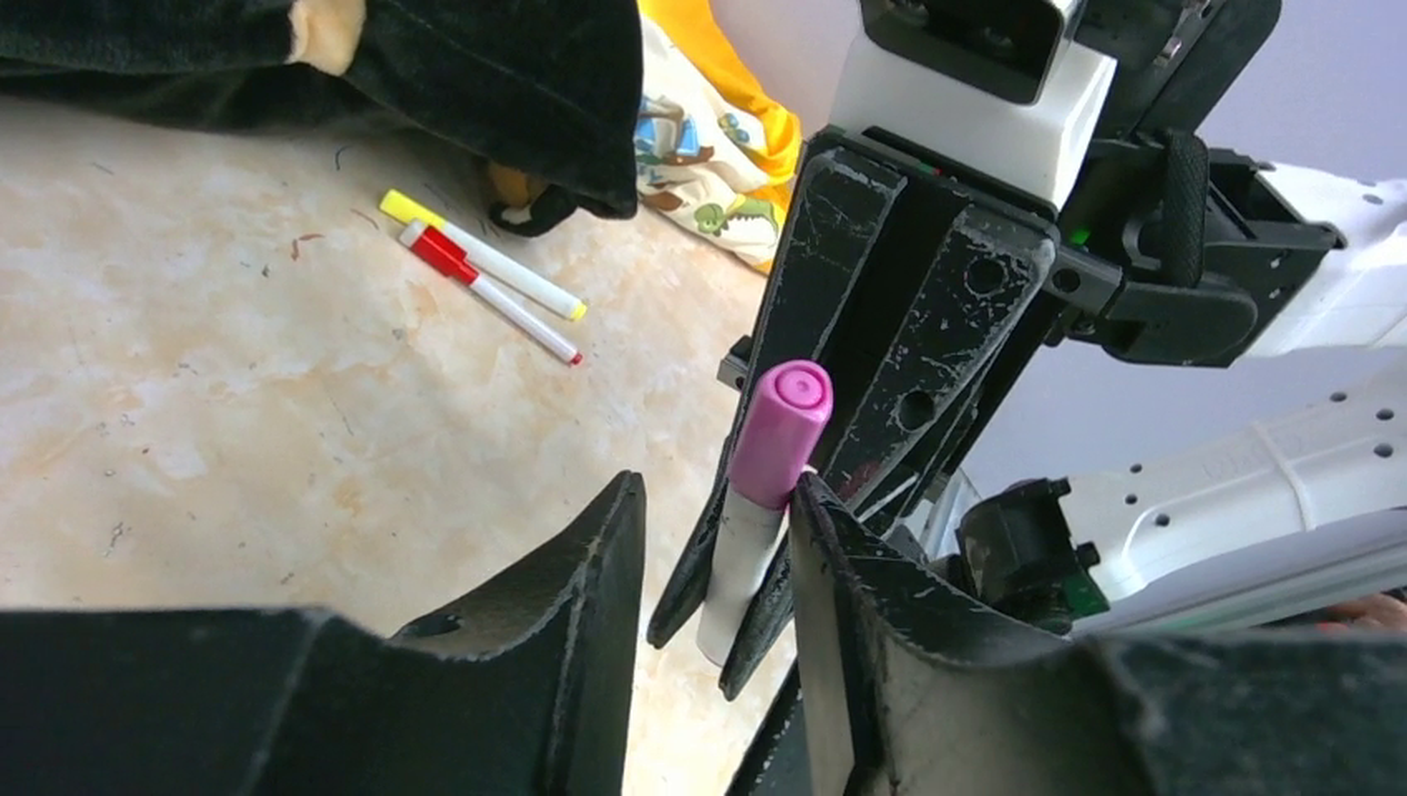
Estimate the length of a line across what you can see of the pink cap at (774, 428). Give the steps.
True size: about 1.3 cm
Opposite edges: (747, 414), (814, 448)
Size in pixels = sqrt((814 - 747)^2 + (448 - 414)^2) = 75 px
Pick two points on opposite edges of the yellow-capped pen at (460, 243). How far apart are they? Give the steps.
True size: about 11.9 cm
Opposite edges: (383, 197), (583, 316)
Size in pixels = sqrt((583 - 383)^2 + (316 - 197)^2) = 233 px
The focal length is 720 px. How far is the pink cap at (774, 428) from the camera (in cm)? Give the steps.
Distance = focal length * true size / size in pixels = 720 * 1.3 / 75 = 12.5 cm
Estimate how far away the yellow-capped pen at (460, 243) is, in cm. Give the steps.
Distance = focal length * true size / size in pixels = 720 * 11.9 / 233 = 36.8 cm
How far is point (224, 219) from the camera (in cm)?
28.9
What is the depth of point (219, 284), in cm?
27.5
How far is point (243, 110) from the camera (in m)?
0.301
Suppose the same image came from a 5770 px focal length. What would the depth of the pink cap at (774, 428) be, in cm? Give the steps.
Distance = focal length * true size / size in pixels = 5770 * 1.3 / 75 = 100.0 cm
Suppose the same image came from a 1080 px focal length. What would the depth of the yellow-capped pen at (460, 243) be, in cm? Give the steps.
Distance = focal length * true size / size in pixels = 1080 * 11.9 / 233 = 55.2 cm
